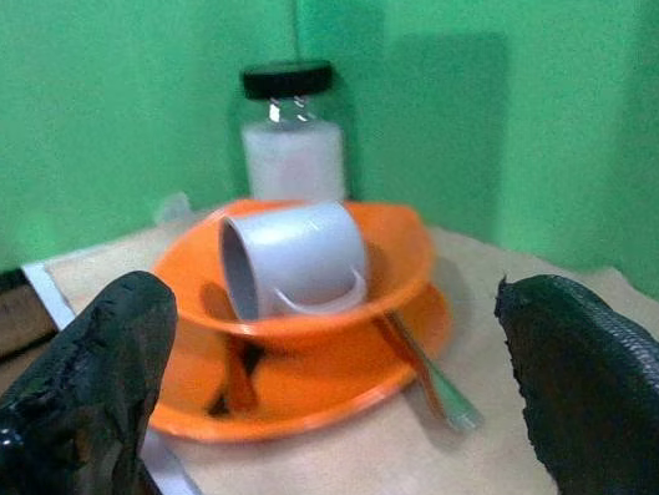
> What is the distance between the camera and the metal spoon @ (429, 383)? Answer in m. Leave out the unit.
0.279
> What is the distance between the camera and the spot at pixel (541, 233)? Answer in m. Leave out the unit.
0.415
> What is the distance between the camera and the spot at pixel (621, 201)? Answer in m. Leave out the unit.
0.360
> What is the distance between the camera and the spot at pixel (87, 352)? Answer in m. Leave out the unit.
0.067
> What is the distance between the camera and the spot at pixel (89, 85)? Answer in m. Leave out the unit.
0.482
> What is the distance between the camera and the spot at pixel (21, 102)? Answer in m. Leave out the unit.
0.457
